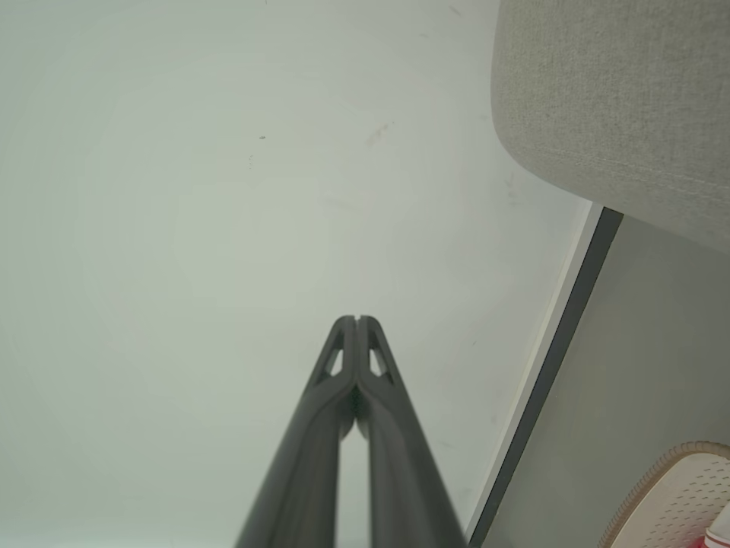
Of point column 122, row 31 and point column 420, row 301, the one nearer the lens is point column 122, row 31.
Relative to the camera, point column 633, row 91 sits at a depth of 0.202 m.
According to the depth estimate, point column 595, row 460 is 0.626 m from the camera.
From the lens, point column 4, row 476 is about 0.756 m away.
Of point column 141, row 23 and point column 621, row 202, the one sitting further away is point column 141, row 23.
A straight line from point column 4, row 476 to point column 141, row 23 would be 0.989 m long.
